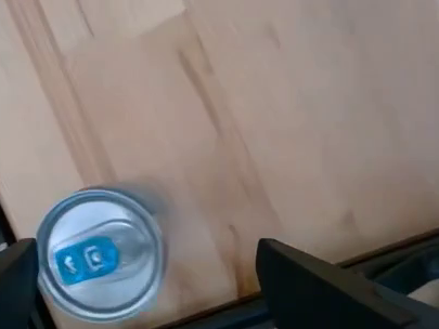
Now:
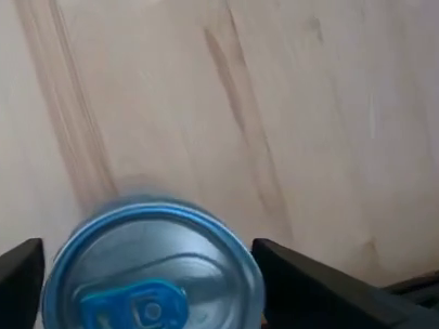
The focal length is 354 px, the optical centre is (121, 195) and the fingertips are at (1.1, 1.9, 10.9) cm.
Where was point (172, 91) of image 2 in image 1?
[156, 104]
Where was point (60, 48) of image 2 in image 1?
[65, 84]
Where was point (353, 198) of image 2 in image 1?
[326, 176]
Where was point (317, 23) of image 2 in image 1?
[273, 31]
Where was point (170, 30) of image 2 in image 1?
[150, 57]
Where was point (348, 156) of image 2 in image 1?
[316, 140]
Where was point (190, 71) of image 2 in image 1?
[169, 87]
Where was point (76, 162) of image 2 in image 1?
[85, 167]
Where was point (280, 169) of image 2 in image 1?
[256, 158]
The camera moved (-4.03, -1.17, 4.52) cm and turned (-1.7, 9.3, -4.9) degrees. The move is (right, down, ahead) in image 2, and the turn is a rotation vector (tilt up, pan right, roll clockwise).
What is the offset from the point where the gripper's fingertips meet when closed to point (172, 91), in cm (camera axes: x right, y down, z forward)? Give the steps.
Match in image 1: (156, 104)
Lens distortion: small
Corrected for the turn = (156, 104) rotated by (1.7, -9.3, 4.9) degrees = (107, 94)
Shift in x = 107 - 172 = -65 px
Pixels from centre = 107 - 121 = -14 px
Depth = (focal length * move right - pixels from centre * move ahead) / shift = (354 * (-4.03) - (-14) * 4.52) / (-65) = (-1426.62 - (-63.28)) / (-65) = -1363.34 / (-65) = 21.0 cm
Right of the camera = (x - centre x) * depth / focal length = (172 - 121) * 21.0 / 354 = 3.0 cm
Down from the camera = (y - centre y) * depth / focal length = (91 - 195) * 21.0 / 354 = -6.2 cm
Offset = (right, down, depth) - fingertips = (3.0, -6.2, 21.0) - (1.1, 1.9, 10.9) = (1.9, -8.1, 10.1) cm
Would closing now pinch that exact spot? no
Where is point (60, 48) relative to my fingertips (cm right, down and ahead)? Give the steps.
Match in image 1: (65, 84)
Lens distortion: small
Corrected for the turn = (65, 84) rotated by (1.7, -9.3, 4.9) degrees = (14, 61)
Shift in x = 14 - 60 = -46 px
Pixels from centre = 14 - 121 = -107 px
Depth = (focal length * move right - pixels from centre * move ahead) / shift = (354 * (-4.03) - (-107) * 4.52) / (-46) = (-1426.62 - (-483.64)) / (-46) = -942.98 / (-46) = 20.5 cm
Right of the camera = (x - centre x) * depth / focal length = (60 - 121) * 20.5 / 354 = -3.5 cm
Down from the camera = (y - centre y) * depth / focal length = (48 - 195) * 20.5 / 354 = -8.5 cm
Offset = (right, down, depth) - fingertips = (-3.5, -8.5, 20.5) - (1.1, 1.9, 10.9) = (-4.6, -10.4, 9.6) cm
Would closing now pinch that exact spot? no
